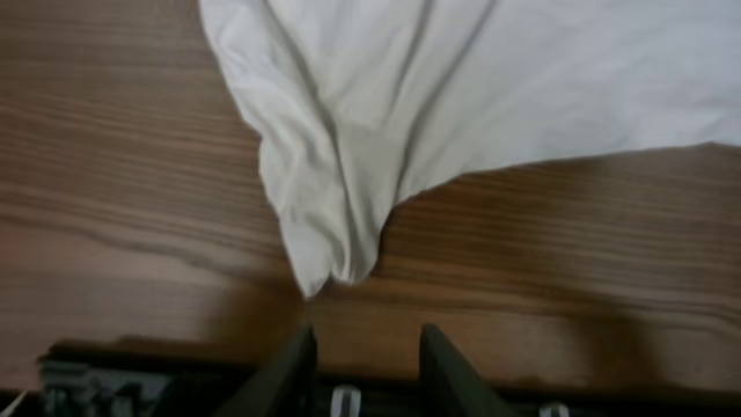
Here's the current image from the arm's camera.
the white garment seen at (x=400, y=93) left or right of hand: right
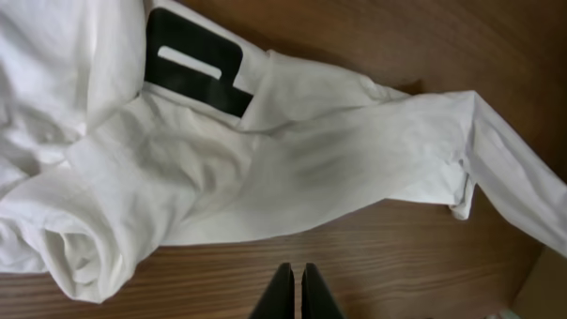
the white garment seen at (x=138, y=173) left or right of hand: left
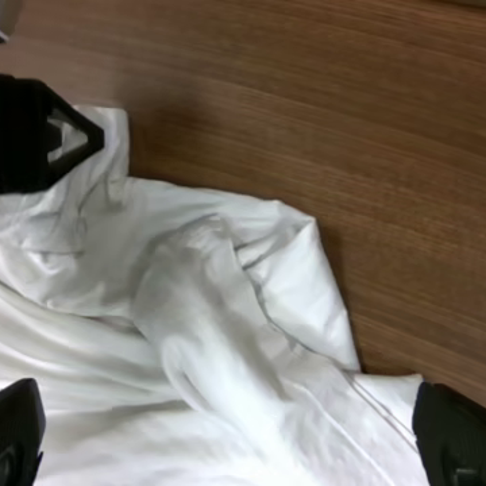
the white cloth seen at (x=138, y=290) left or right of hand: left
